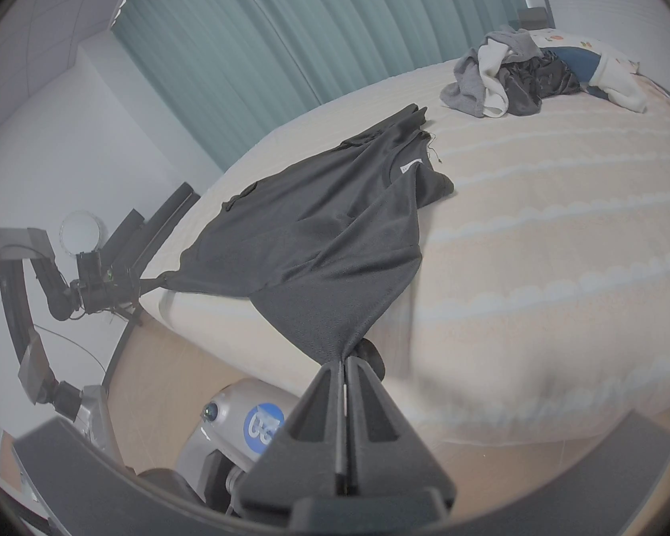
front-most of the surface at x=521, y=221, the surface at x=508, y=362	The surface at x=508, y=362
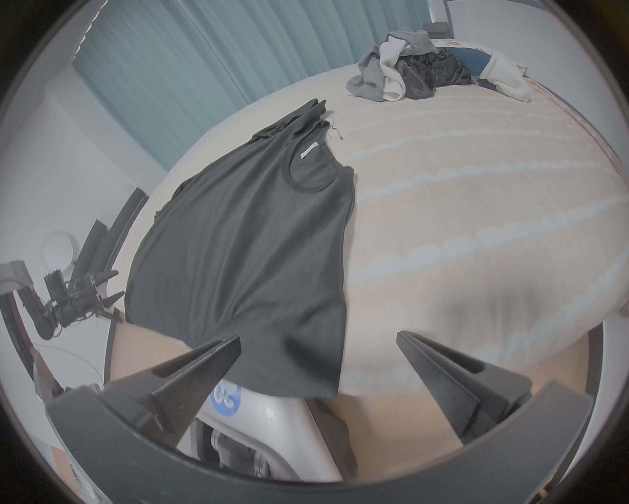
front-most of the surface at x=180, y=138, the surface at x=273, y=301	The surface at x=273, y=301
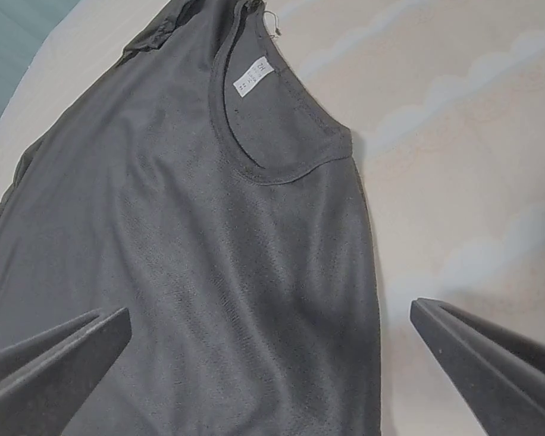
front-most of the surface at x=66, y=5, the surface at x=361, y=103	The surface at x=361, y=103
